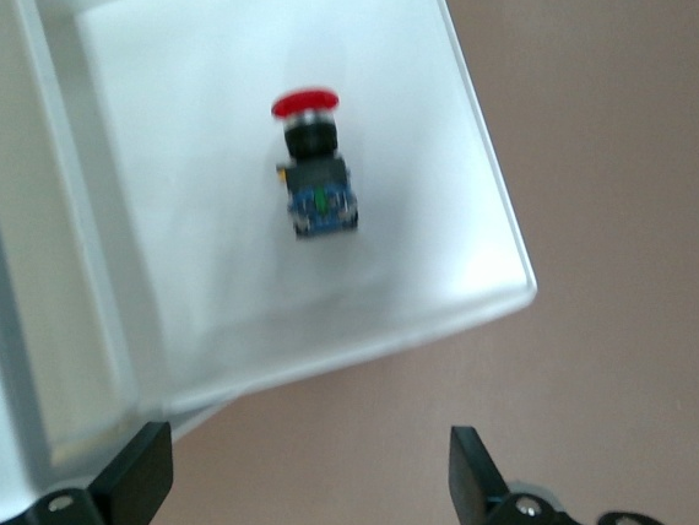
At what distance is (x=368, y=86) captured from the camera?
28.6 cm

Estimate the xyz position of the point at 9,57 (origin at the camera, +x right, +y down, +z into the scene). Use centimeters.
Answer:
(-18.7, -11.3, 25.8)

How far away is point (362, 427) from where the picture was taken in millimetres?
410

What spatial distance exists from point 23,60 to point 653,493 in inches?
20.81

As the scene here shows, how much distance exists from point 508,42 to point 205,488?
480mm

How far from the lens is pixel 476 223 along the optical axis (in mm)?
268

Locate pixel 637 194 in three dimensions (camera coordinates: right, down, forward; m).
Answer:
(0.238, -0.056, 0.392)

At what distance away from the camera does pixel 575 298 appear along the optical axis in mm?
393

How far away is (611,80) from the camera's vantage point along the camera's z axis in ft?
1.310

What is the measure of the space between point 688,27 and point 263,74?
35.8 centimetres

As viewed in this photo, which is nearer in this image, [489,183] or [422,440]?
[489,183]

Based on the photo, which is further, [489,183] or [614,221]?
[614,221]

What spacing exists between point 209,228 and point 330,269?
8.0 cm

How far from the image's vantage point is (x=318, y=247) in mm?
280

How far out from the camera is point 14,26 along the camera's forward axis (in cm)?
25.8

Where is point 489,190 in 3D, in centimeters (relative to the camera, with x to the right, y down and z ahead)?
(8.0, -4.1, 27.0)

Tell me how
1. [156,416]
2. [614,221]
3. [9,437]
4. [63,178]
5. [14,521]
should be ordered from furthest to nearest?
[614,221] > [156,416] > [63,178] > [9,437] > [14,521]

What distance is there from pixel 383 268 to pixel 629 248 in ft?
0.796

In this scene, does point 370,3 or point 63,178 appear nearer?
point 63,178

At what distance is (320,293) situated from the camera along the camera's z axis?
0.278 m

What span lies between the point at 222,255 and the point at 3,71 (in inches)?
6.10

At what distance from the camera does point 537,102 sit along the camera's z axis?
0.406 m

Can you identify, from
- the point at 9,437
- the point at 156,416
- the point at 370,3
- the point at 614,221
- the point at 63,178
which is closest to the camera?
the point at 9,437
